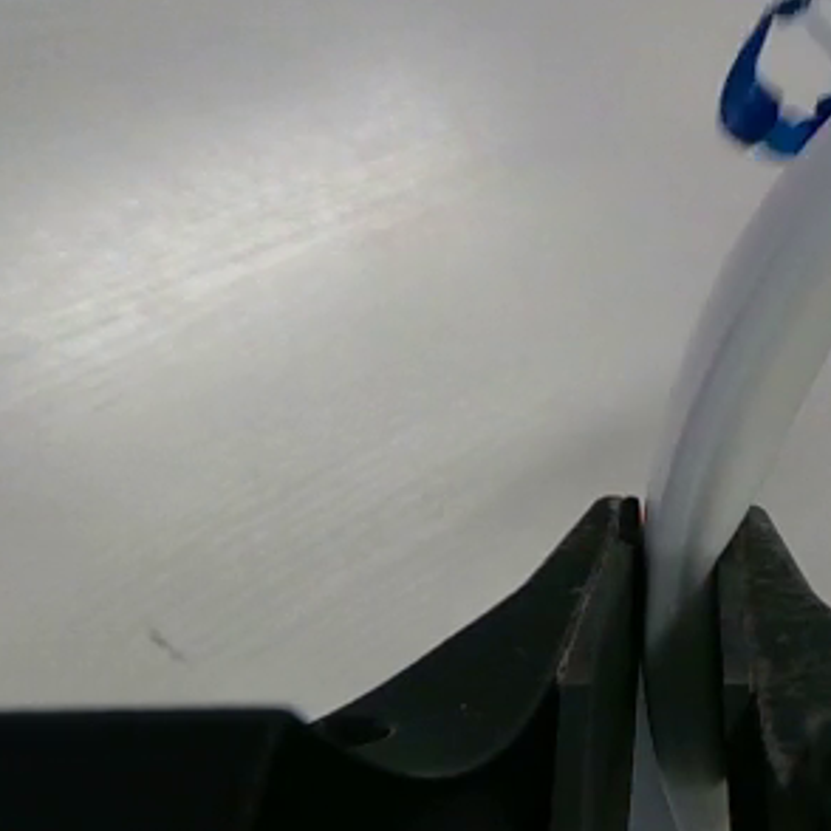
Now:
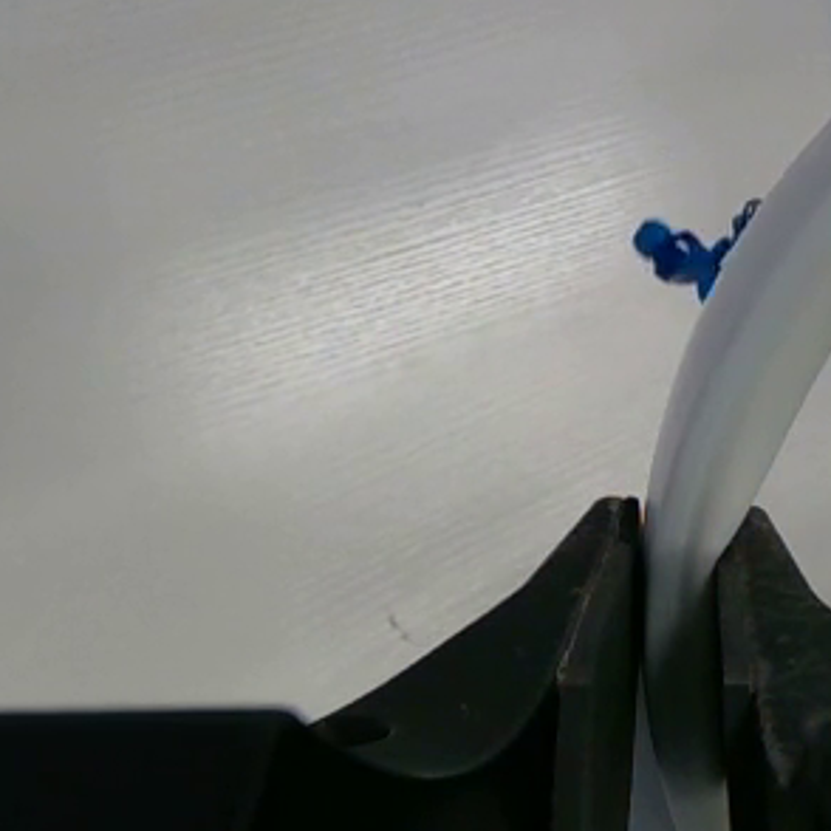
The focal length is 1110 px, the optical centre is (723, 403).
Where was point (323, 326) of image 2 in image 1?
[26, 258]
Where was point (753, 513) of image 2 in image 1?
on the gripper
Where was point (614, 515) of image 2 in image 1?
on the gripper
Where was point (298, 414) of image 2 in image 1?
out of view
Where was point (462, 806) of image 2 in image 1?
on the gripper
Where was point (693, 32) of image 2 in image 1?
out of view
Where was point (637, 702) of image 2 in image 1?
on the gripper
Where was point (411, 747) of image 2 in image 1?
on the gripper
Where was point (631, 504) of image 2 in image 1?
on the gripper
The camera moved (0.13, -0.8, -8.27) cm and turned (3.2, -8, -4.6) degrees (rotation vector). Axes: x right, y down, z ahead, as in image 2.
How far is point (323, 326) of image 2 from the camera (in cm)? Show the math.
Same point in image 1: (26, 258)
Lens distortion: too large to triangulate
Depth by eye ≈ 43.7 cm
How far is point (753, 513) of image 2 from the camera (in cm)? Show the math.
Same point in image 1: it moves with the camera, so can't triangulate
Depth by eye ≈ 13.5 cm
